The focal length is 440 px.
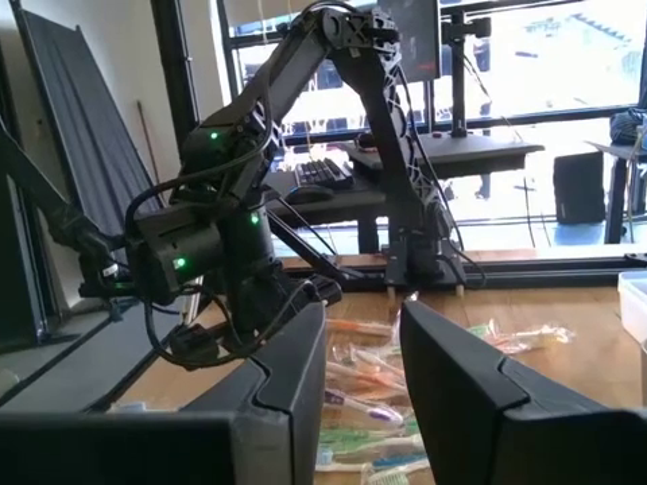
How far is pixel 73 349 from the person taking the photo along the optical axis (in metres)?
2.579

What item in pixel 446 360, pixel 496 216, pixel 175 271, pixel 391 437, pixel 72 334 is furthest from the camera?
pixel 496 216

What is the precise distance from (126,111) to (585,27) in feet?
11.553

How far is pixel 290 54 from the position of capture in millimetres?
441

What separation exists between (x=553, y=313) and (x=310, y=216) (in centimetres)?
63.0

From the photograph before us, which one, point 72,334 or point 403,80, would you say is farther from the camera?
point 72,334

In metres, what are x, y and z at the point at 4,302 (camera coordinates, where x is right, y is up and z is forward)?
(-1.896, -0.357, 2.596)

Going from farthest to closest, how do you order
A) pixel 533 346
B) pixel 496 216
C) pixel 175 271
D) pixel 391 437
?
pixel 496 216
pixel 533 346
pixel 391 437
pixel 175 271

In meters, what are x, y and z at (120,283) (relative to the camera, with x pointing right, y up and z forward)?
(-0.389, -0.079, 0.840)

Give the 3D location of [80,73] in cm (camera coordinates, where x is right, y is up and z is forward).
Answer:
(-163.1, 113.5, 292.7)

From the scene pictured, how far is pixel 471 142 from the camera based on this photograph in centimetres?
135.1

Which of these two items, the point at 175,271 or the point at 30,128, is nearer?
the point at 175,271

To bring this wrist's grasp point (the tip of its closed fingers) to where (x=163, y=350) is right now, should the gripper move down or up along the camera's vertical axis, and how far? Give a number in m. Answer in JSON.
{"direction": "down", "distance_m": 0.080}

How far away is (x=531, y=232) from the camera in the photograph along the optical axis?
10.973 ft

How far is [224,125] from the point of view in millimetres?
390

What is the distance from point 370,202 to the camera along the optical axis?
1106mm

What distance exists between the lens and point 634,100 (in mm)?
3215

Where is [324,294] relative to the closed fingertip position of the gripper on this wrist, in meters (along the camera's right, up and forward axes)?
(-0.011, -0.037, 0.363)

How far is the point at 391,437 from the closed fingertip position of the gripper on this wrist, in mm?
333

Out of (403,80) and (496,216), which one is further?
(496,216)

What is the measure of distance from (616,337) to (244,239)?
45.8 centimetres

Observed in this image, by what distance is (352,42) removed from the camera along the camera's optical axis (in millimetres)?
488

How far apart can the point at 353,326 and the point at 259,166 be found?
29.7cm

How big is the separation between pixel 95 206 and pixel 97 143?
492 millimetres

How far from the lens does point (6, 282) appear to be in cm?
257.5

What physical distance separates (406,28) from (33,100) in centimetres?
250.3

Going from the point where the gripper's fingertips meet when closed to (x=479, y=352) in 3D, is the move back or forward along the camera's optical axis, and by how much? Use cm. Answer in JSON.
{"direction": "back", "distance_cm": 3.3}
